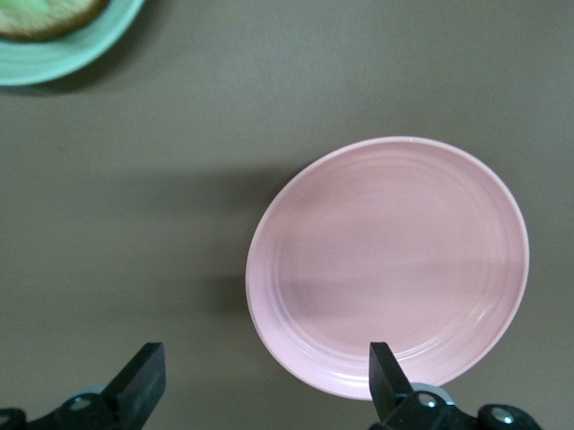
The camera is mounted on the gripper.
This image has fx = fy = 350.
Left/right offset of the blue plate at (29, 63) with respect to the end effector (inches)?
5.8 inches left
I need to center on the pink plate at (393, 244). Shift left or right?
right
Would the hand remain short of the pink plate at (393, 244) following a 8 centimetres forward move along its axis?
yep
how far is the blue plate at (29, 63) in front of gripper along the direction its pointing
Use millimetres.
approx. 56 millimetres
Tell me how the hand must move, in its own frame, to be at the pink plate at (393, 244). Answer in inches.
3.4 inches right, 1.4 inches up, 3.9 inches forward
